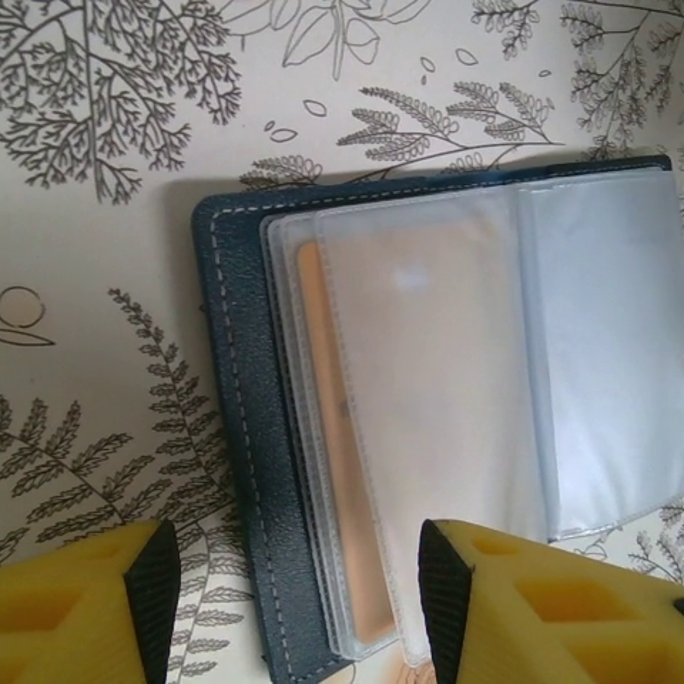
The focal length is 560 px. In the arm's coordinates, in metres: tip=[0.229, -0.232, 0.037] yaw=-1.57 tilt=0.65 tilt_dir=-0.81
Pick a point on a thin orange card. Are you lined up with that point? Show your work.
Thin orange card: at (346, 473)
Where the gripper would land if lowered vertically: (252, 514)
Offset right in the picture ≈ 0.020 m
Offset up in the picture ≈ 0.007 m
Picture right, in the arm's axes = (cos(yaw), sin(yaw)) = (cos(-1.57), sin(-1.57)) = (0.001, -1.000)
Picture up, in the arm's axes = (-sin(yaw), cos(yaw)) = (1.000, 0.001)
Move = offset right × picture right + offset up × picture up = 0.020 × (0.001, -1.000) + 0.007 × (1.000, 0.001) = (0.007, -0.020) m
New position = tip + move = (0.229, -0.232) + (0.007, -0.020) = (0.236, -0.252) m
Distance to move = √(0.007² + (-0.020)²) = 0.021 m
Lined up (within 0.02 m)? 0.021 ≥ 0.02, so no
